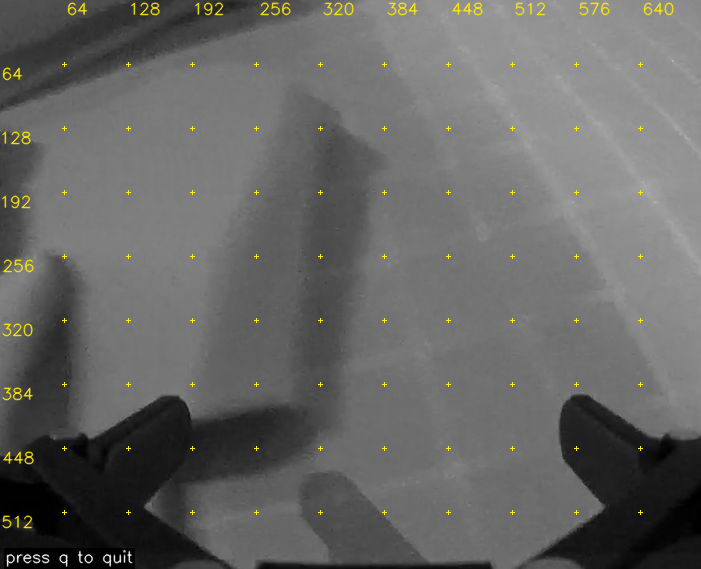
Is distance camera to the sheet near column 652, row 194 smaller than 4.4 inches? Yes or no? No
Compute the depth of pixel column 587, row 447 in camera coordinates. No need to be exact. Around 4 inches
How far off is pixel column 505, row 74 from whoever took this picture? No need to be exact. Around 12 inches
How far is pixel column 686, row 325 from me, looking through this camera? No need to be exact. Around 7 inches
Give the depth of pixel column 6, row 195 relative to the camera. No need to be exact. Around 12 inches
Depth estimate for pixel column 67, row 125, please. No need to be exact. Around 14 inches
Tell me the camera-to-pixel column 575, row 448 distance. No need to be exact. Around 5 inches
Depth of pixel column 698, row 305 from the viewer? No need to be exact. Around 8 inches
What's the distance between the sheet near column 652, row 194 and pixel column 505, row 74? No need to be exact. Around 4 inches
